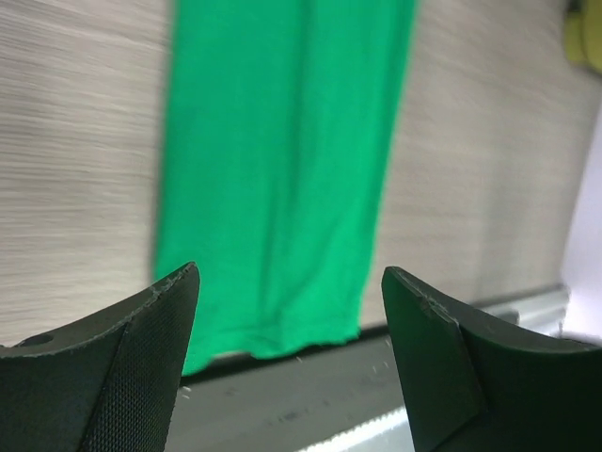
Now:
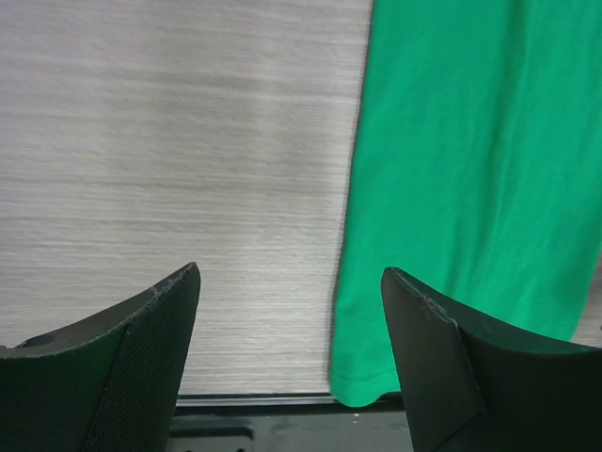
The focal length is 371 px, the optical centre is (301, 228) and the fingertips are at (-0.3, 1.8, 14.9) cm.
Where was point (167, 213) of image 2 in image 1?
out of view
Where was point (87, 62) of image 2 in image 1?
out of view
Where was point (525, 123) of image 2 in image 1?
[320, 91]
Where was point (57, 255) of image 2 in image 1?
out of view
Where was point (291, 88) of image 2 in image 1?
[83, 20]
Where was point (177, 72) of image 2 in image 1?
out of view
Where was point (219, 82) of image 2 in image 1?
out of view
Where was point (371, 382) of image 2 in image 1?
[200, 345]
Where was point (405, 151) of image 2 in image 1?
[219, 106]
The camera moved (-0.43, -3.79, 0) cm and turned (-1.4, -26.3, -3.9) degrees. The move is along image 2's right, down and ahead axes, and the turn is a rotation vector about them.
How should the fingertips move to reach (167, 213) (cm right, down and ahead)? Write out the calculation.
Match in image 1: out of view, so can't triangulate
Estimated depth: about 24.5 cm
Right of the camera = (x - centre x) * depth / focal length = (167 - 301) * 24.5 / 371 = -8.8 cm
Down from the camera = (y - centre y) * depth / focal length = (213 - 228) * 24.5 / 371 = -1.0 cm
Offset = (right, down, depth) - fingertips = (-8.8, -1.0, 24.5) - (-0.3, 1.8, 14.9) = (-8.5, -2.8, 9.6) cm
Would closing now pinch that exact spot? no
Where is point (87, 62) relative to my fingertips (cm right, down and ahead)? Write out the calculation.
Match in image 1: out of view, so can't triangulate
Estimated depth: about 21.6 cm
Right of the camera: about -12.7 cm
Down from the camera: about -9.8 cm
Offset = (right, down, depth) - fingertips = (-12.7, -9.8, 21.6) - (-0.3, 1.8, 14.9) = (-12.4, -11.6, 6.7) cm
Would closing now pinch that exact spot? no
